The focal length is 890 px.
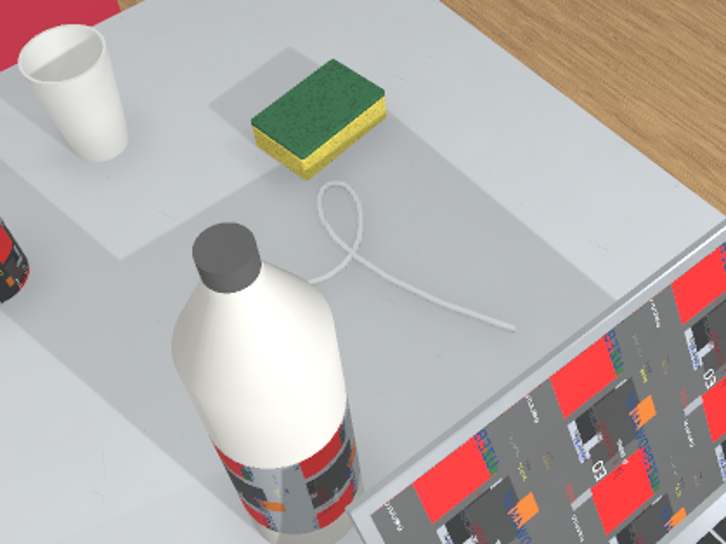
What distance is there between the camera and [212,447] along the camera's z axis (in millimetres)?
694

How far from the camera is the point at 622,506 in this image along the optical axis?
0.581 m

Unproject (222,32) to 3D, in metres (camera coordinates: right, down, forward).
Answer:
(-0.154, -0.264, 0.979)

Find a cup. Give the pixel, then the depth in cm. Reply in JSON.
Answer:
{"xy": [82, 96], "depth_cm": 79.8}

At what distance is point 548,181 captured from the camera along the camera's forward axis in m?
0.825

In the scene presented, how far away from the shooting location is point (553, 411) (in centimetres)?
52.8

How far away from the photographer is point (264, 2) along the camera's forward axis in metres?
1.003

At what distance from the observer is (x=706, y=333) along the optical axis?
57.9 centimetres

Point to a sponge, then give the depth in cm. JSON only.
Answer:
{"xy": [319, 118], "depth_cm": 84.1}

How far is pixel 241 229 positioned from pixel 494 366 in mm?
355

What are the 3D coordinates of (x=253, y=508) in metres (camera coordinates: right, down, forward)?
(-0.072, 0.157, 0.589)

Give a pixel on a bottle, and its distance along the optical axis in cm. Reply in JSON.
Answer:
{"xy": [269, 390], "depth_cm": 44.9}

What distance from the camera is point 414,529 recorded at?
0.497m

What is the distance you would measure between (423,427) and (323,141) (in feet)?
0.948

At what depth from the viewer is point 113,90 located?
831mm
